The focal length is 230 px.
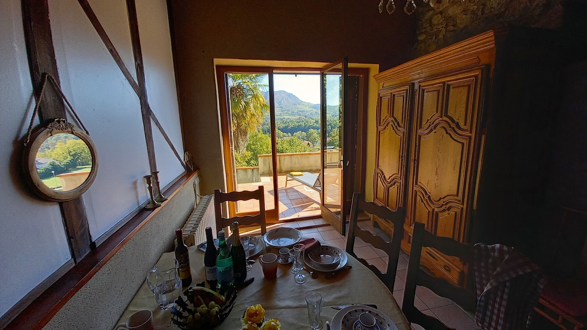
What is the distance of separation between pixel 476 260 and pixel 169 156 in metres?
2.24

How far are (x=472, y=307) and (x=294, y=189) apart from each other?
336cm

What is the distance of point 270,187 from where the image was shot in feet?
14.4

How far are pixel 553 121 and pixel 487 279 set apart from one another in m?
1.32

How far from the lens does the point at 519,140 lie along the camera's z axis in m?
1.62

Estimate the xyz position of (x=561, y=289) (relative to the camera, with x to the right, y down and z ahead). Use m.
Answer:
(1.59, 0.74, 1.38)

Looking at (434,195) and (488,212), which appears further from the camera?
(434,195)

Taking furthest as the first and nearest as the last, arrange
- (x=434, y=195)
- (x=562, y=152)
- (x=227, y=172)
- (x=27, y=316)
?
(x=227, y=172) → (x=434, y=195) → (x=562, y=152) → (x=27, y=316)

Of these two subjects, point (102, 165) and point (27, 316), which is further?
point (102, 165)

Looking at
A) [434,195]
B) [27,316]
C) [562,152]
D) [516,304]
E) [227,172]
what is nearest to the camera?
[27,316]

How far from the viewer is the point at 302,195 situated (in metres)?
4.47

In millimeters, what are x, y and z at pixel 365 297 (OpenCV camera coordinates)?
(320, 586, 1029)

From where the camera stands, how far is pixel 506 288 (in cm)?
100

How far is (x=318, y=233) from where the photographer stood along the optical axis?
307 cm

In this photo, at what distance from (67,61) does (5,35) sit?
24 centimetres

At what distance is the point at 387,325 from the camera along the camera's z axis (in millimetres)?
848

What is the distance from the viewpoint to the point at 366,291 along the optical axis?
1.06 meters

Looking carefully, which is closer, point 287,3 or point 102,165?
point 102,165

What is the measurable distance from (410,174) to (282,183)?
3.12m

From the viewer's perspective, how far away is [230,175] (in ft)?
10.2

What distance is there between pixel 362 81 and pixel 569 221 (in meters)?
2.54

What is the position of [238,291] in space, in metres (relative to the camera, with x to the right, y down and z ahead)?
(-0.26, 0.59, 1.09)

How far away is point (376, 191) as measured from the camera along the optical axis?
2977mm
